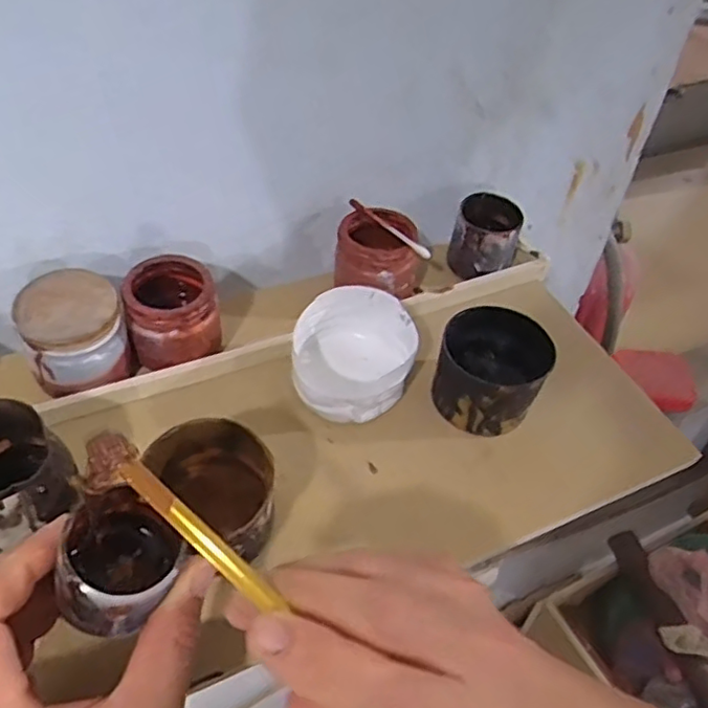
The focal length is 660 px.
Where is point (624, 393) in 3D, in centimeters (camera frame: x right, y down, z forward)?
(18.0, 2.6, 43.5)

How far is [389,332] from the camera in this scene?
0.424 metres

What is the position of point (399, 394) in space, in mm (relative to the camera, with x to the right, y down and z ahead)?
(28, 25, 410)

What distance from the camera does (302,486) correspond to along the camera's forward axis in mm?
374

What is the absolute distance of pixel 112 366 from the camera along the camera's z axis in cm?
38.9

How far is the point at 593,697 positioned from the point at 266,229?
13.37 inches

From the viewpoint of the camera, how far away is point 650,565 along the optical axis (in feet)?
3.181

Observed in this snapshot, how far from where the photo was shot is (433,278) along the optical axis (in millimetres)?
503

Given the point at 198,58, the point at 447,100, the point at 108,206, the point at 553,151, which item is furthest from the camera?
the point at 553,151

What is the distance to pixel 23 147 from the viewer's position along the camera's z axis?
355mm

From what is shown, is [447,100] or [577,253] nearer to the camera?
[447,100]

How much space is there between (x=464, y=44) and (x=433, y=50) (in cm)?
2.5

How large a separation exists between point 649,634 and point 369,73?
3.033 ft

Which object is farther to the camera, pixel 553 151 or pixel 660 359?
pixel 660 359

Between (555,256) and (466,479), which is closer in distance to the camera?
(466,479)

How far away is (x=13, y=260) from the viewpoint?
1.293 ft

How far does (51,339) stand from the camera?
0.357 metres

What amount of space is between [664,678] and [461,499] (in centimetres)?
79.1

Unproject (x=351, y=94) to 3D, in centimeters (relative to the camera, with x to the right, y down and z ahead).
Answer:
(-0.2, -16.5, 41.8)

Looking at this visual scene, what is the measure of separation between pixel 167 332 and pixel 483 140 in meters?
0.278

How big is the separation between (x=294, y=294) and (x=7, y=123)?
0.209 metres

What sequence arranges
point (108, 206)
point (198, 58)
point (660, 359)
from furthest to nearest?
point (660, 359), point (108, 206), point (198, 58)

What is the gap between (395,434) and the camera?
1.337ft
